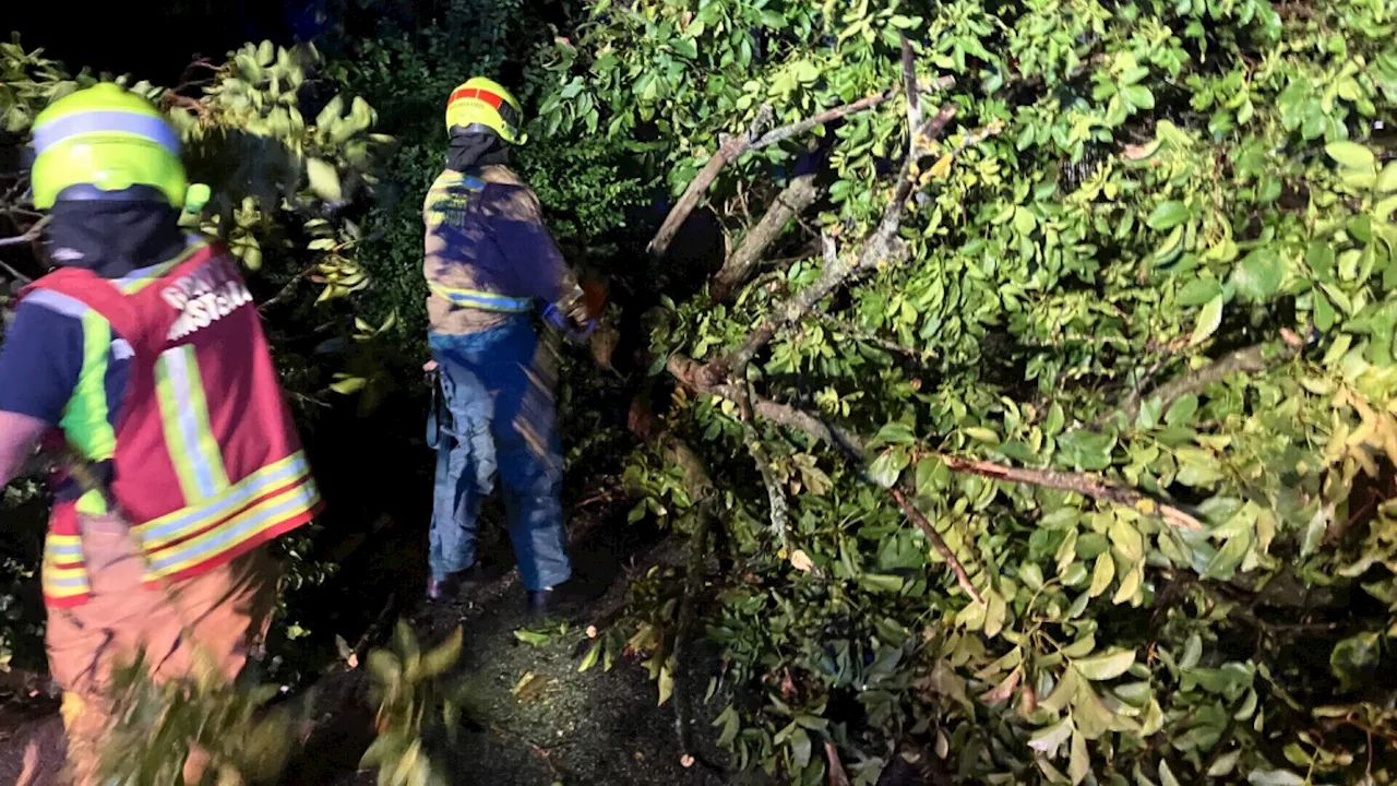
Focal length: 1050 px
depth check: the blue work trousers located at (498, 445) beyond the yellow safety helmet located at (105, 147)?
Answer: Yes
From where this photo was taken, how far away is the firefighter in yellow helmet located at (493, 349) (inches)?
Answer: 126.4 inches
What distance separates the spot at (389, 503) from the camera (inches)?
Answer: 146.4 inches
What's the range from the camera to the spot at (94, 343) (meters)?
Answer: 2.195 meters
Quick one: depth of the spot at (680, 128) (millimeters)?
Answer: 3801 millimeters
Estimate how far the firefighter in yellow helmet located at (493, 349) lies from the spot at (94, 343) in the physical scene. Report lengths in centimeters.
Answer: 119.7 centimeters
